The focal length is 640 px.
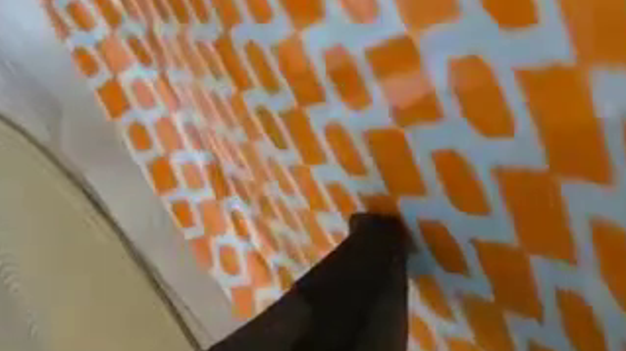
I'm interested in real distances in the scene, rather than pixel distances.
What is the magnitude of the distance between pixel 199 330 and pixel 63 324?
0.15m

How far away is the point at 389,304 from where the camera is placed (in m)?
0.08

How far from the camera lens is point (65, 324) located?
1.267ft

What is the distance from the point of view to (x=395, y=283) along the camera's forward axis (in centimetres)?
8.0

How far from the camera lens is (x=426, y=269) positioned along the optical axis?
0.11 metres

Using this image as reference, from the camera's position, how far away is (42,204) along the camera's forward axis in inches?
13.65

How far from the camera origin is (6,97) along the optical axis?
1.101 feet

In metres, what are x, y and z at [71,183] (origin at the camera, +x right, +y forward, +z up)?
(-0.106, 0.311, -0.003)

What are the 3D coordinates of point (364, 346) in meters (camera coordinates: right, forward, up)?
(0.005, 0.064, -0.017)

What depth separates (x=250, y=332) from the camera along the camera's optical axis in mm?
66

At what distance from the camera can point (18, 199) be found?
1.203 feet

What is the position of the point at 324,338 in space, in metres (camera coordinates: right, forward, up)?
(0.001, 0.064, -0.016)

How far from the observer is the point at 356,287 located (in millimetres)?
74
